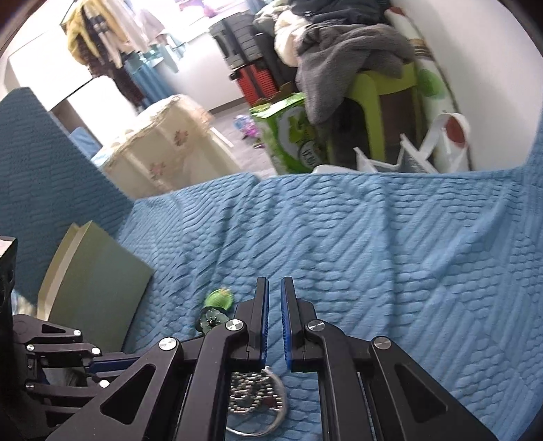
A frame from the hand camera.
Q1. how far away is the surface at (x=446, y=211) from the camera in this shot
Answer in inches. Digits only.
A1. 6.0

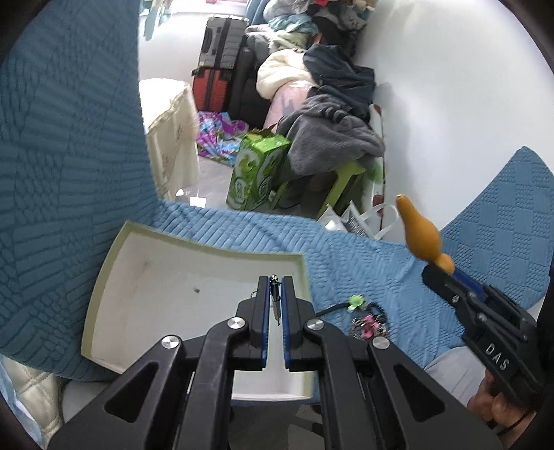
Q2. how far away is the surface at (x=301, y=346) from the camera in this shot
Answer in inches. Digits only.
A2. 2.7

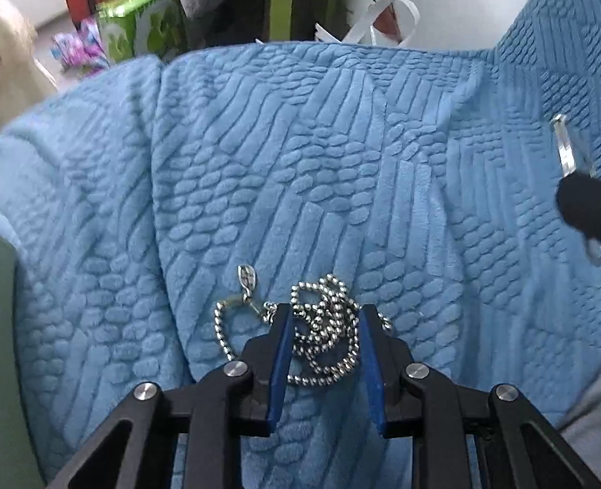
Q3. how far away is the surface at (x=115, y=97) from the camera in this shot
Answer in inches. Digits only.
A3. 7.0

